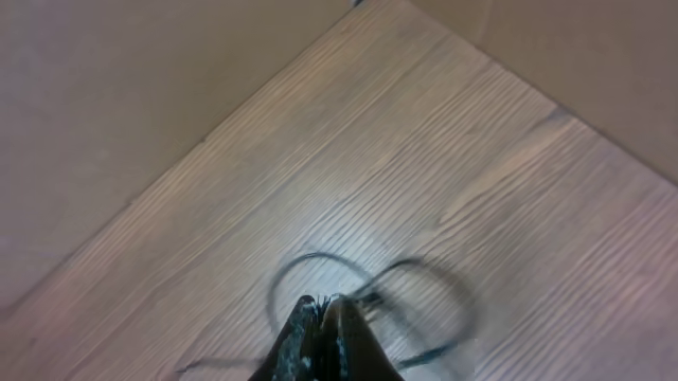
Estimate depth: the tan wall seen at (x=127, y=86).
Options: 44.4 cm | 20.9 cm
44.4 cm
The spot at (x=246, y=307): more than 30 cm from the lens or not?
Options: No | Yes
Yes
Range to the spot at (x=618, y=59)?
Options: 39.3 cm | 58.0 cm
39.3 cm
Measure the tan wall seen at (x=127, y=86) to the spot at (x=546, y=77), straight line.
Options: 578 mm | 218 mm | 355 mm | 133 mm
578 mm
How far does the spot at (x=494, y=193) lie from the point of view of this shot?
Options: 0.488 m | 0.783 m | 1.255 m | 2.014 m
0.488 m
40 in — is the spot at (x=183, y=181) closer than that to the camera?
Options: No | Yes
Yes
